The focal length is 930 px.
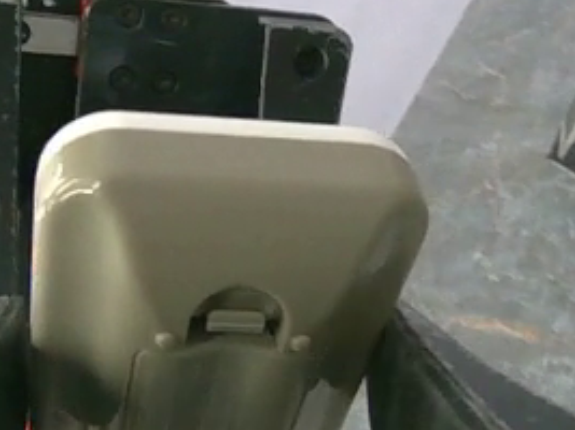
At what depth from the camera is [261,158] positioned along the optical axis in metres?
0.116

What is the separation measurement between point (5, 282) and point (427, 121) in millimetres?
555

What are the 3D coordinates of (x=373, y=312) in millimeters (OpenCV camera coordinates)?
(12, 14, 131)

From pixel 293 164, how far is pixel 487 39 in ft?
1.959

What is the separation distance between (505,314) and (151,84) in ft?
1.155

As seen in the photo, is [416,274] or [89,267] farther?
[416,274]

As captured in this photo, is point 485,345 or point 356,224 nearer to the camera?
point 356,224

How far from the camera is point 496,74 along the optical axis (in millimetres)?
650

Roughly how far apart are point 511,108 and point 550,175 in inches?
3.15

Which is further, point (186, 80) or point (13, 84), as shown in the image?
point (186, 80)

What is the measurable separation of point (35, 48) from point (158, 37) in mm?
28

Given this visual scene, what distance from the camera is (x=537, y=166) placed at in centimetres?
56.2

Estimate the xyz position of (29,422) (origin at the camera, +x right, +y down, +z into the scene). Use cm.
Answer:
(-4.0, 3.2, 14.2)

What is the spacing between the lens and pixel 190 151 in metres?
0.114

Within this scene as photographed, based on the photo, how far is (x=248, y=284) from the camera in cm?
12.2

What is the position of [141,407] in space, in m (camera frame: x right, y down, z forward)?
(-0.021, 0.027, 0.131)

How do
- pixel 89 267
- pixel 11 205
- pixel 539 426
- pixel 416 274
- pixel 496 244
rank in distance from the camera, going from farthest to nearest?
pixel 416 274
pixel 496 244
pixel 11 205
pixel 89 267
pixel 539 426

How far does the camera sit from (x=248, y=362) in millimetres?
130

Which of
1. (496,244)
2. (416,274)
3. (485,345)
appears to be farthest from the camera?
(416,274)

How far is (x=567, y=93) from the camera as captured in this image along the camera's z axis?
566 millimetres

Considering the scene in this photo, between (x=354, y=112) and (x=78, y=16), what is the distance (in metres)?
0.618

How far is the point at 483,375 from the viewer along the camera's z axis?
0.110 metres

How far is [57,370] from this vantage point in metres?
0.130
